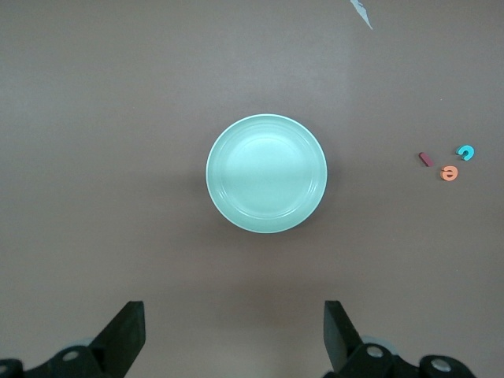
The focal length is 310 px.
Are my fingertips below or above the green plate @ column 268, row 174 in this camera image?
below
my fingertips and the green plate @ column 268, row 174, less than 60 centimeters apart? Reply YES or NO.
YES
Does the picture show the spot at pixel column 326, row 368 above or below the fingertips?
below
